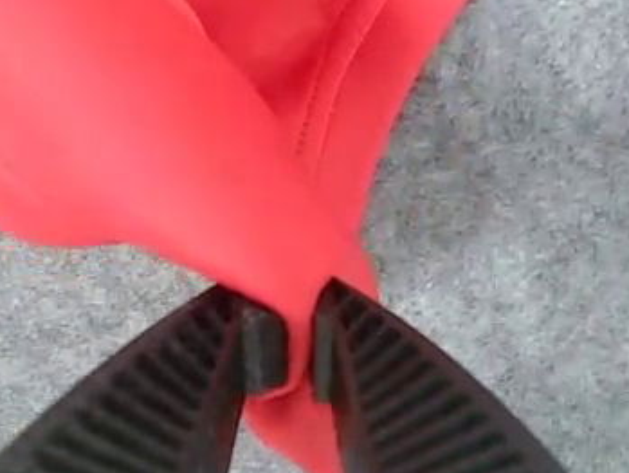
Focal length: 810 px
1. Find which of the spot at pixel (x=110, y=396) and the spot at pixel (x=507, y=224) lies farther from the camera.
The spot at pixel (x=507, y=224)
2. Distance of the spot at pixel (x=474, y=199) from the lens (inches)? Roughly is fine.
9in
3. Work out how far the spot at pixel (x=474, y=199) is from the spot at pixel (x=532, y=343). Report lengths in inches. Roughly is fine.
2in
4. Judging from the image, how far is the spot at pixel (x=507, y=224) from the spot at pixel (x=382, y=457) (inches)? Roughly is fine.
6in
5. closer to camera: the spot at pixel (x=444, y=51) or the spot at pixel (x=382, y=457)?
The spot at pixel (x=382, y=457)
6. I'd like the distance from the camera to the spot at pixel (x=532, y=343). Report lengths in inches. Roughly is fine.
10in
